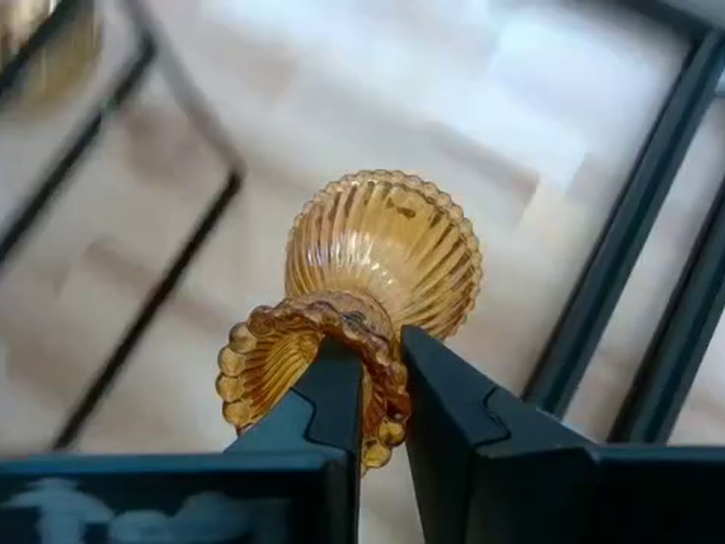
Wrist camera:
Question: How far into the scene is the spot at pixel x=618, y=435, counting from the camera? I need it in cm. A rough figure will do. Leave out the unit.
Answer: 29

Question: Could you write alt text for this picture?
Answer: A dark gripper reaches its two fingers to the scalloped rim of a ribbed amber glass piece above a pale wood-look surface.

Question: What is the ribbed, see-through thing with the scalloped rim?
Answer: An amber glass holder

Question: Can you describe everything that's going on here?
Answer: A dark two-fingered gripper is at the rim of a ribbed amber glass piece that flares at both ends. Black bars run diagonally on both sides, and a pale, wood-look surface lies blurred below. Part of another amber-coloured object shows in the upper left corner.

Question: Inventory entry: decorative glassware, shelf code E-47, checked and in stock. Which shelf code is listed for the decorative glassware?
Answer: The decorative glassware is listed under shelf code E-47.

